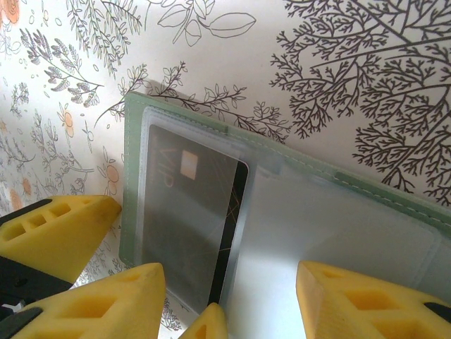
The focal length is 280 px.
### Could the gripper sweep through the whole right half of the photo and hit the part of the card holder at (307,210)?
yes

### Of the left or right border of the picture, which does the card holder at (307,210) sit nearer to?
right

